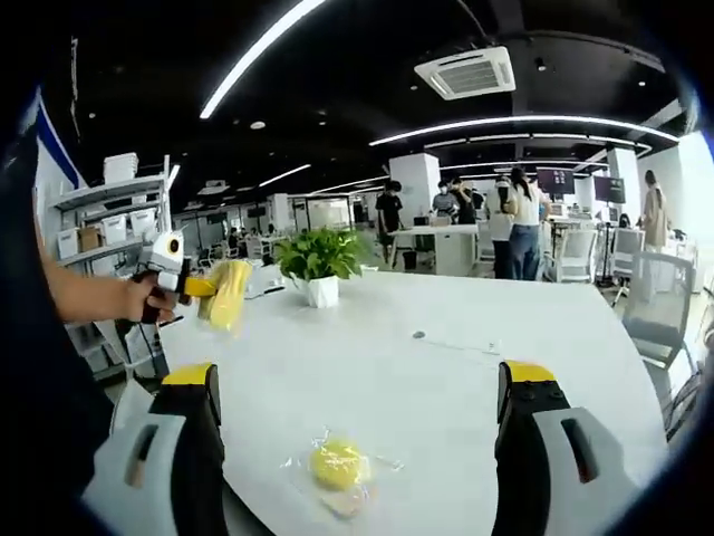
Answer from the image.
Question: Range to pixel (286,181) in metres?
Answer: 5.795 m from the camera.

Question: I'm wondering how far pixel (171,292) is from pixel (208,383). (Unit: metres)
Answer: I get 0.272 m.

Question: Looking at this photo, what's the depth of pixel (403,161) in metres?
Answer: Looks like 5.104 m.

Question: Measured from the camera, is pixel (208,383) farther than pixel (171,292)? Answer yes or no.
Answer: no

